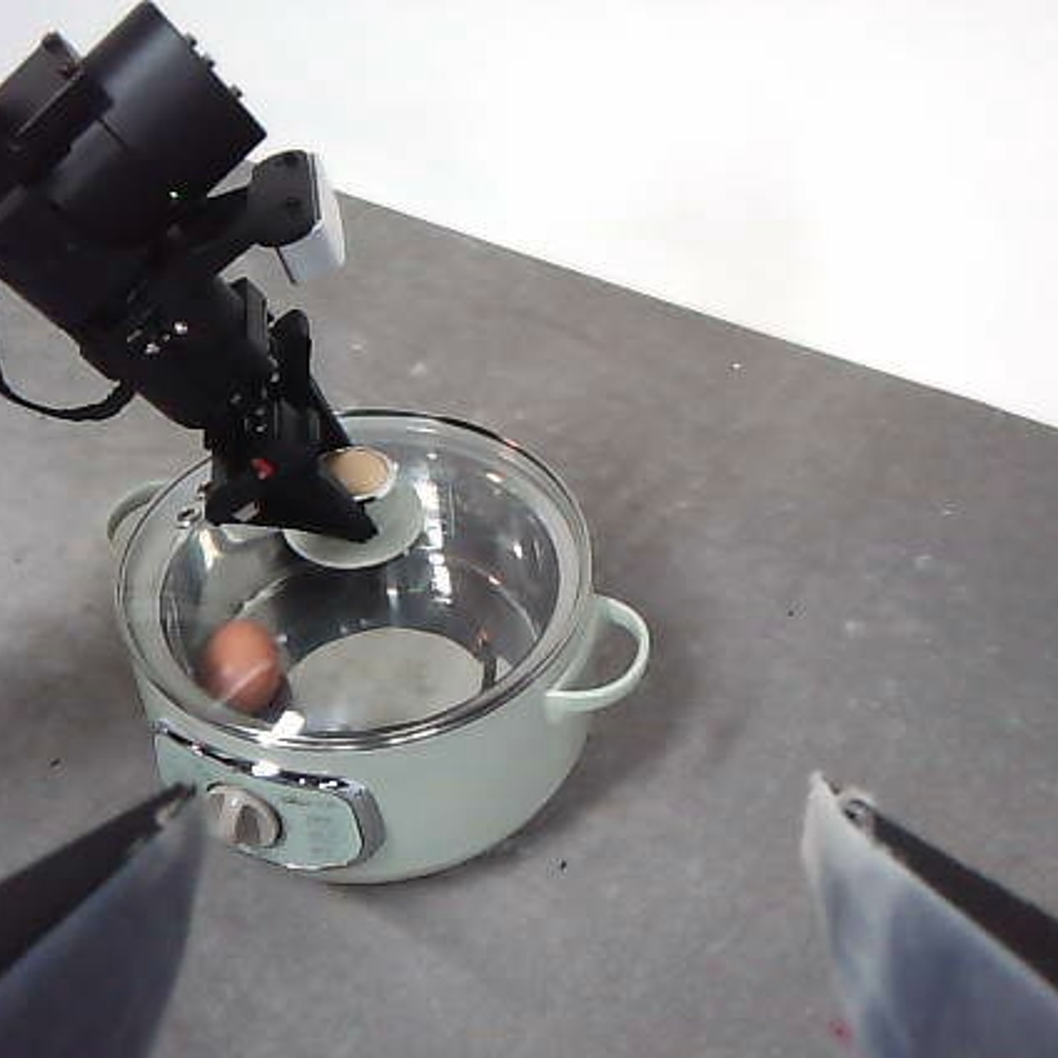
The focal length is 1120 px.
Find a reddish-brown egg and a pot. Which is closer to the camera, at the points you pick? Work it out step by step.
Reddish-brown egg: at (240, 664), depth ≈ 58.3 cm
Pot: at (457, 774), depth ≈ 52.1 cm
Compare the depths: 52.1 < 58.3
Closer: pot
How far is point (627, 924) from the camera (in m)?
0.580
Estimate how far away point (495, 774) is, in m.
0.537
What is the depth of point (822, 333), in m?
0.919
